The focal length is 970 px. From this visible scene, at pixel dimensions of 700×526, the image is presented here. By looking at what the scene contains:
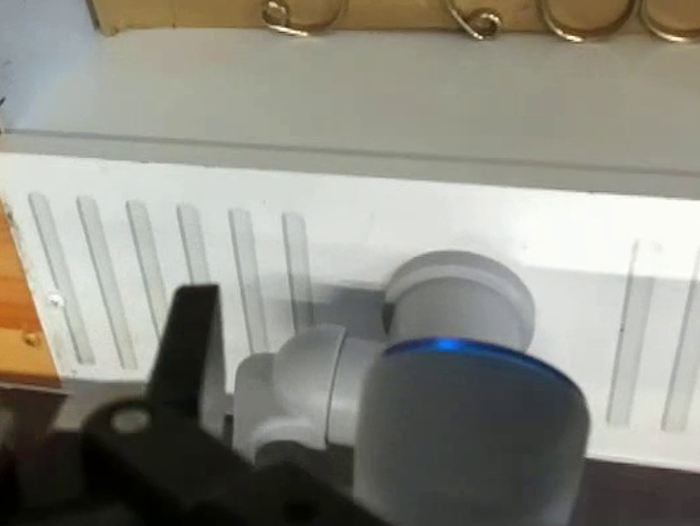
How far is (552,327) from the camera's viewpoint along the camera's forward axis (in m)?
0.295

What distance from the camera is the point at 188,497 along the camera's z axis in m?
0.097

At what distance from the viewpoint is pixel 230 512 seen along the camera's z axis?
9.1 centimetres

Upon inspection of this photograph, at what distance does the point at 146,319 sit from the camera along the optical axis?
34.3 centimetres

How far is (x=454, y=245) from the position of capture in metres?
0.284

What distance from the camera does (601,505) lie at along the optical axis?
31.9 cm

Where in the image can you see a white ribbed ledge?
[690, 330]

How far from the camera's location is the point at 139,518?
0.352ft

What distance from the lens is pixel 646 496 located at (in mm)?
318
